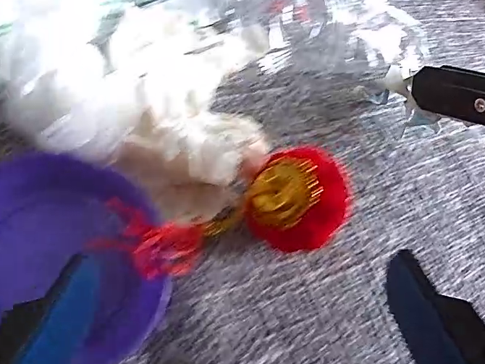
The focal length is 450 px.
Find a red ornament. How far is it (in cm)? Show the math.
Location: (299, 195)
Edge pixels: (268, 243), (330, 155)
Size in the image = √((330 - 268)² + (243 - 155)²) = 108 px
True size ≈ 3.6 cm
Distance from the camera = focal length × true size / size in the image = 450 × 3.6 / 108 = 15.0 cm
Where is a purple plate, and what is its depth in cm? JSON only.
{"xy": [37, 209], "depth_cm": 14.4}
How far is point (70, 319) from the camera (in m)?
0.091
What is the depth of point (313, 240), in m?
0.140
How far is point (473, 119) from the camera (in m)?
0.150
